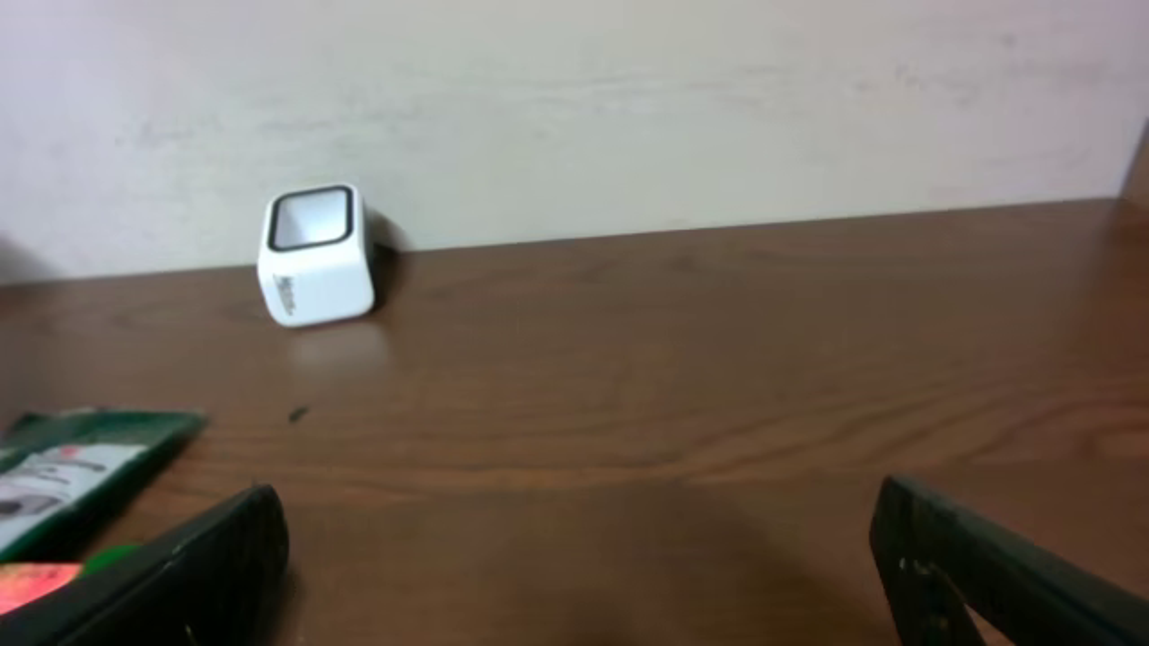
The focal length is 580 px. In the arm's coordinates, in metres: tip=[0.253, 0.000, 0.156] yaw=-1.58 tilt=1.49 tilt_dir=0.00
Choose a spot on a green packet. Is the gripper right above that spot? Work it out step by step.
Green packet: pixel (81, 458)
Spot straight below the gripper: below the picture
Error right in the picture: about -0.306 m
Error up in the picture: about 0.188 m
Picture right, in the arm's axes = (cos(yaw), sin(yaw)) = (cos(-1.58), sin(-1.58)) = (-0.009, -1.000)
Picture up, in the arm's axes = (-sin(yaw), cos(yaw)) = (1.000, -0.009)
Move = error right * picture right + error up * picture up = -0.306 * (-0.009, -1.000) + 0.188 * (1.000, -0.009) = (0.191, 0.304) m
New position = tip + move = (0.253, 0.000) + (0.191, 0.304) = (0.444, 0.304) m
Length of the move = sqrt(0.191^2 + 0.304^2) = 0.359 m
Lined up (within 0.02 m)? 0.359 >= 0.02, so no
